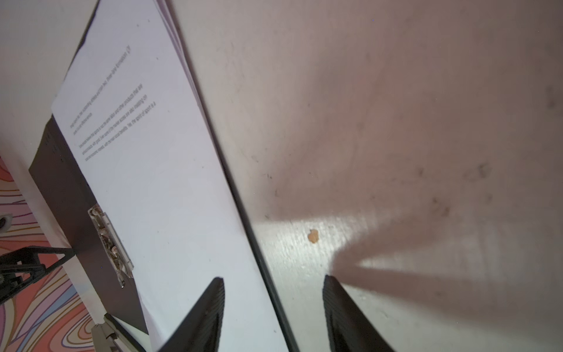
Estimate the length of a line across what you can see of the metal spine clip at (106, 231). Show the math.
Real size ≈ 9.7 cm
Opposite edges: (95, 205), (127, 276)
Apparent size = √((127 − 95)² + (276 − 205)²) = 78 px
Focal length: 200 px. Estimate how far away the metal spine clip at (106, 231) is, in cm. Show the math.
Depth = focal length × real size / apparent size = 200 × 9.7 / 78 = 24.9 cm
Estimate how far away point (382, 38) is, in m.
0.062
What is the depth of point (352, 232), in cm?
8.7
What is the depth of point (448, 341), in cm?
8.0
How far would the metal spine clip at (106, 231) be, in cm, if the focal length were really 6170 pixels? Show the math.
Depth = focal length × real size / apparent size = 6170 × 9.7 / 78 = 767.3 cm
